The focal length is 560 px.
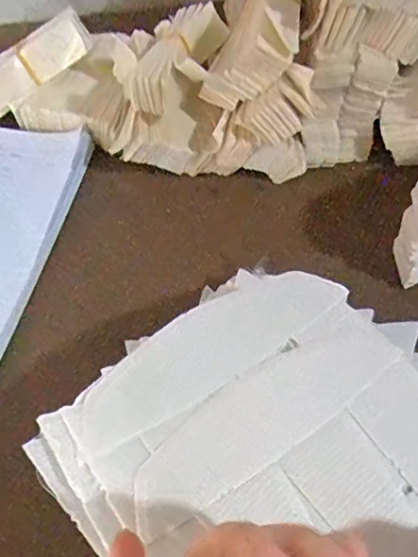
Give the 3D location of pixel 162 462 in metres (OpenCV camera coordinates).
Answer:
(-0.024, 0.097, 0.290)

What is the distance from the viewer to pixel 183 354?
0.324 meters

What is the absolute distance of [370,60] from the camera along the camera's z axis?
1.447 ft

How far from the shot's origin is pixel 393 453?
298 millimetres

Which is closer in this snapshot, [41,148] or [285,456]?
[285,456]

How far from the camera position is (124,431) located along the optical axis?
297 millimetres

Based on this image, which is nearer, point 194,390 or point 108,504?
point 108,504

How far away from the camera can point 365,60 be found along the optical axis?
0.441 metres

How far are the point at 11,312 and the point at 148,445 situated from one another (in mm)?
182

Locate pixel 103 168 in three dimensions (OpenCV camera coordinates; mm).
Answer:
(-92, -95, 510)

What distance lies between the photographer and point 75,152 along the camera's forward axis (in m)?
0.506

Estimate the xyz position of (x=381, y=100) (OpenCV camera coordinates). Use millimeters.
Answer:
(140, -142, 467)

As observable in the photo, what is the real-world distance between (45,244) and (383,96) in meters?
0.296

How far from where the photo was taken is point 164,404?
1.008ft

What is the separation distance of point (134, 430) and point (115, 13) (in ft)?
1.656

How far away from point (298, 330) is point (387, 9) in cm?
24.2

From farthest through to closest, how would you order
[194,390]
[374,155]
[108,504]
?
[374,155]
[194,390]
[108,504]

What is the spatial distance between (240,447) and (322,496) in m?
0.050

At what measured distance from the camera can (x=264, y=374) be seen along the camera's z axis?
0.321 m

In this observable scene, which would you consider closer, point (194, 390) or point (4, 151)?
point (194, 390)

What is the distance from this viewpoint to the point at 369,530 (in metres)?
0.276

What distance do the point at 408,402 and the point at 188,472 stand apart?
13.2 centimetres

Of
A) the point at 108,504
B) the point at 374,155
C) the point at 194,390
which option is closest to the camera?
the point at 108,504
